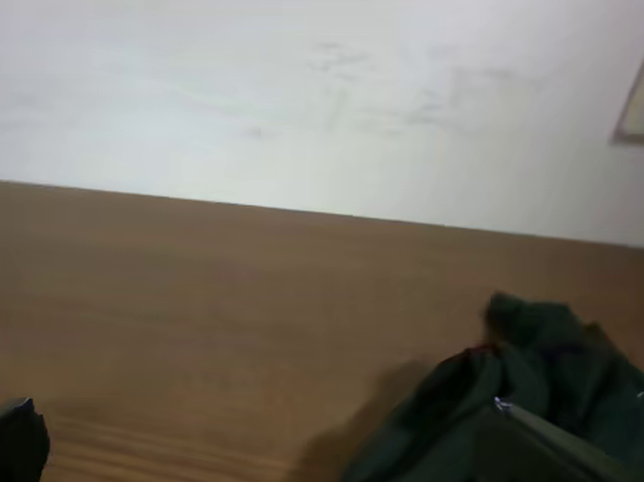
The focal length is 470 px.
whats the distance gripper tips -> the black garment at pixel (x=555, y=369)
About 10.7 in straight-line.
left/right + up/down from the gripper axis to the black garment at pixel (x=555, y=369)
Go 7.3 in to the right and 4.5 in down.
